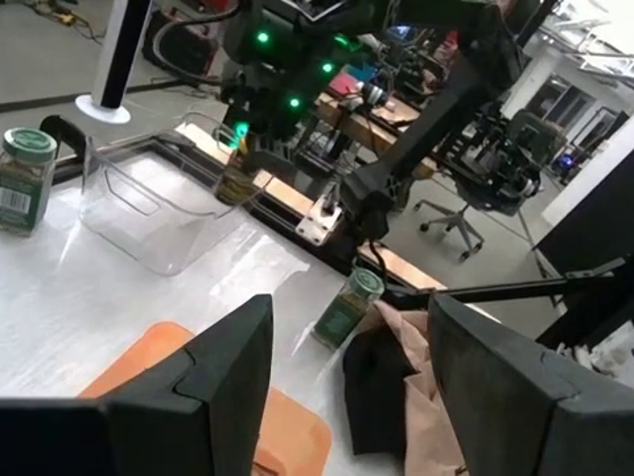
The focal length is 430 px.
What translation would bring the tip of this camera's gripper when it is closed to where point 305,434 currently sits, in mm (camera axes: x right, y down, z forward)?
(-20, 151, 261)

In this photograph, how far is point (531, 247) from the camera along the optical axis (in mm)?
4473

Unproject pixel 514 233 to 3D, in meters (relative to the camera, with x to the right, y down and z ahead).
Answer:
(2.114, -0.049, 4.568)

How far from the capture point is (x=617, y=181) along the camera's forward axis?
366.8 cm

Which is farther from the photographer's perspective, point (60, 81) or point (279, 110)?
point (60, 81)

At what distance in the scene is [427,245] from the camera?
10.629ft

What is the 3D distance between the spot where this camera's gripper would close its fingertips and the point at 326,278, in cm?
57.2

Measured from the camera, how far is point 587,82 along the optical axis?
4.425 meters

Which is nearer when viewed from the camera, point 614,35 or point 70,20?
point 70,20

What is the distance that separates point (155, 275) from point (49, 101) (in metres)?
2.345

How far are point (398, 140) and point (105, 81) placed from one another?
2.323 meters

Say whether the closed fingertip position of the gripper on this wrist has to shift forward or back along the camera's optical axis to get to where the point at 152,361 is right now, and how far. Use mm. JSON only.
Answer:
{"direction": "forward", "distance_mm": 263}

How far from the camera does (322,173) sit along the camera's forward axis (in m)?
2.723

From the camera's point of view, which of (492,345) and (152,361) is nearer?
(492,345)

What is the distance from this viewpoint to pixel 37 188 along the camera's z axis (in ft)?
1.413

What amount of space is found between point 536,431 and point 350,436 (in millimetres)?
440

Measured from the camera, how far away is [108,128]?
2397 millimetres

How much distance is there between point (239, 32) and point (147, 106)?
2.708m

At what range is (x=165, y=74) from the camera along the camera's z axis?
341.7 centimetres

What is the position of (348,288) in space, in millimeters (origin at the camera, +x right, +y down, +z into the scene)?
(38, 62, 521)

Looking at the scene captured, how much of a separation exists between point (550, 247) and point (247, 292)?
167.75 inches

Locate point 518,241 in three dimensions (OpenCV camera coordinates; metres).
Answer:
(2.094, 0.035, 4.433)

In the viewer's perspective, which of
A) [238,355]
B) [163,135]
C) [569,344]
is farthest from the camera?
[163,135]

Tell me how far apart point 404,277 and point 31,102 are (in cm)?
233.2

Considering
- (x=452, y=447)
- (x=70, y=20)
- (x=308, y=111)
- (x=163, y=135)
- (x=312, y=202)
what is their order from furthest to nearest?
(x=70, y=20), (x=312, y=202), (x=163, y=135), (x=308, y=111), (x=452, y=447)

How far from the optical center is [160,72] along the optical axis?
11.231 feet

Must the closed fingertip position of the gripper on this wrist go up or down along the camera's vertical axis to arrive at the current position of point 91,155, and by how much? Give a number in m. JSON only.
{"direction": "up", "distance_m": 0.108}
